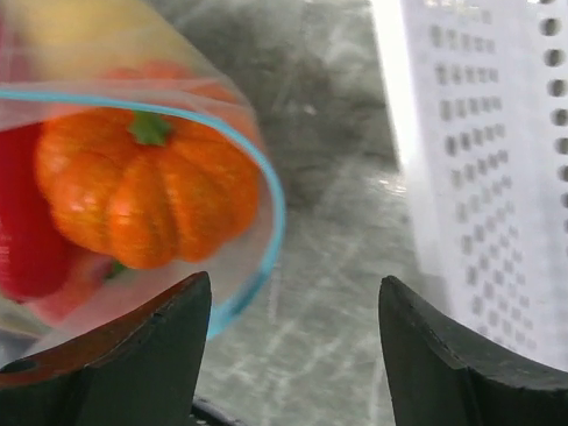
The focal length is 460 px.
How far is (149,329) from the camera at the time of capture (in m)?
0.097

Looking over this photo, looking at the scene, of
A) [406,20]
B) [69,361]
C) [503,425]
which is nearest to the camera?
[503,425]

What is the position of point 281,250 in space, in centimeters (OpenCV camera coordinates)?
(-0.2, 2.4, 28.8)

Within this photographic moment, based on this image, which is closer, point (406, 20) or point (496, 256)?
point (406, 20)

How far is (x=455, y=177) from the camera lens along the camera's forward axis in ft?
0.489

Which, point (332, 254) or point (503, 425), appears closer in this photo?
point (503, 425)

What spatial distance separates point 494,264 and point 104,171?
0.484ft

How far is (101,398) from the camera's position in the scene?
0.243 feet

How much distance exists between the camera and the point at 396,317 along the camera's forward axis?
0.112 m

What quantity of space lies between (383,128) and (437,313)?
0.143 m

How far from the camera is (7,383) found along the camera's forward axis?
0.060 metres

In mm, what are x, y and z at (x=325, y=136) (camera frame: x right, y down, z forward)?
(23, -41, 249)

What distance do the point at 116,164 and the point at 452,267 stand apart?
0.119 m

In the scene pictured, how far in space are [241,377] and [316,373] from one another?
7.1cm

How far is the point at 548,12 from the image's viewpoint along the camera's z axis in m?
0.175

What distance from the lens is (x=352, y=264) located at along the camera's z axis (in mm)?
263

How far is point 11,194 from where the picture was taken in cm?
16.7

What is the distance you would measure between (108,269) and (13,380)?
137 millimetres

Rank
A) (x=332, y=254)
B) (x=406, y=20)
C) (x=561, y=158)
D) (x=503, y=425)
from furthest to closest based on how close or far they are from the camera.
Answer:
(x=332, y=254) → (x=561, y=158) → (x=406, y=20) → (x=503, y=425)

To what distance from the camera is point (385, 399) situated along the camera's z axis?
27.9cm

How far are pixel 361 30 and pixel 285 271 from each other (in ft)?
0.486

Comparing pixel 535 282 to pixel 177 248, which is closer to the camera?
pixel 177 248

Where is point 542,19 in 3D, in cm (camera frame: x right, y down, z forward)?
(10.2, -7.6, 17.6)
